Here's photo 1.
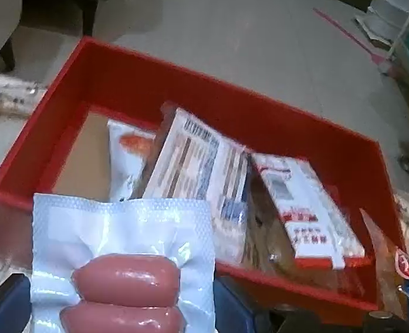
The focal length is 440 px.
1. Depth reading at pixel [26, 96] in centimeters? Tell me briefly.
Pixel [26, 96] has a depth from the camera of 35.8cm.
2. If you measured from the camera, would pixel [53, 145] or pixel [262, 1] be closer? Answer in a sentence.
Comparing how far pixel [53, 145] and pixel [262, 1] are from the camera, the nearer is pixel [53, 145].
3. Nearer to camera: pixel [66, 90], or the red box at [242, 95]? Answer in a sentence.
Depth-wise, of pixel [66, 90] and the red box at [242, 95], the nearer is pixel [66, 90].
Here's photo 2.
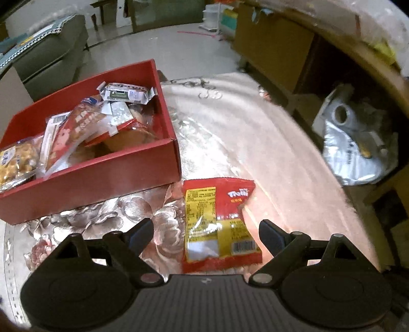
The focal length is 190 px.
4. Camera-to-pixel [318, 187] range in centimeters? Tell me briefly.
The z-distance from the camera to pixel [318, 187] is 22.0cm.
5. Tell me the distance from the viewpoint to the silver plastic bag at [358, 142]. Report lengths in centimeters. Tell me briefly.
The depth of the silver plastic bag at [358, 142] is 36.5cm.
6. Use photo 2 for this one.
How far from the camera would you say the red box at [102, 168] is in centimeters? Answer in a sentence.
The camera is separated from the red box at [102, 168] by 15.2cm.
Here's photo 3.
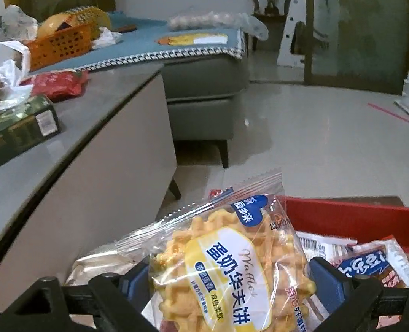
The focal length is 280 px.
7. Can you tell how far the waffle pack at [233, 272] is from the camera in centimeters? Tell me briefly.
The waffle pack at [233, 272] is at a depth of 11.7cm.
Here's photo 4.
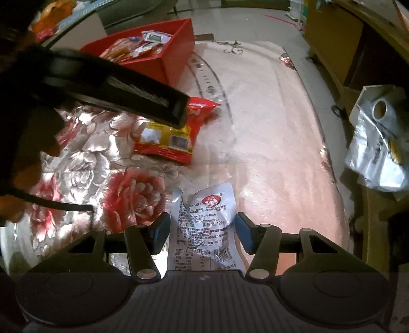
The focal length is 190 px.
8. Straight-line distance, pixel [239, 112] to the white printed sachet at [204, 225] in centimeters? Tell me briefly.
Straight-line distance, pixel [239, 112] to the white printed sachet at [204, 225]: 16.0cm.
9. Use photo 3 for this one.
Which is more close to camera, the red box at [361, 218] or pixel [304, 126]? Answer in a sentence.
From the camera's viewpoint, the closer of the red box at [361, 218] and pixel [304, 126] is the red box at [361, 218].
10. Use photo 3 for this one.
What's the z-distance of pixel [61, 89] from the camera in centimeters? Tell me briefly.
Pixel [61, 89] has a depth from the camera of 50.2cm.
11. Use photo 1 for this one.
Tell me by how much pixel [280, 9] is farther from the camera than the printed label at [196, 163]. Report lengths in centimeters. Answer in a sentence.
The front-to-back separation from the printed label at [196, 163] back to pixel [280, 9] is 112.5cm.
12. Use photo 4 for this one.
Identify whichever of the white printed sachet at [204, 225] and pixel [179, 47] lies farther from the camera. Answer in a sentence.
Of the white printed sachet at [204, 225] and pixel [179, 47], the one farther from the camera is pixel [179, 47].
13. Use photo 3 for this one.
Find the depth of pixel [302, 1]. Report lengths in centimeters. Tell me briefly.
Measured from the camera, pixel [302, 1] is 168.1cm away.
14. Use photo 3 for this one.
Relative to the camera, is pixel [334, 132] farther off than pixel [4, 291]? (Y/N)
Y.
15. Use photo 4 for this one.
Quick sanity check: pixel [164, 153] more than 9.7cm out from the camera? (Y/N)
Y.
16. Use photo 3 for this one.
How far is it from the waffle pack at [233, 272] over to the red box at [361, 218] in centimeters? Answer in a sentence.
The direct distance between the waffle pack at [233, 272] and the red box at [361, 218] works out to 23.9cm.
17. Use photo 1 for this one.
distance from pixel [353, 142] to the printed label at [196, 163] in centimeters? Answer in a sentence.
The distance from pixel [353, 142] to the printed label at [196, 163] is 15.7cm.
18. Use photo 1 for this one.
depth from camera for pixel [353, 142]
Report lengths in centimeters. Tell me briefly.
In camera coordinates, pixel [353, 142] has a depth of 39.3cm.
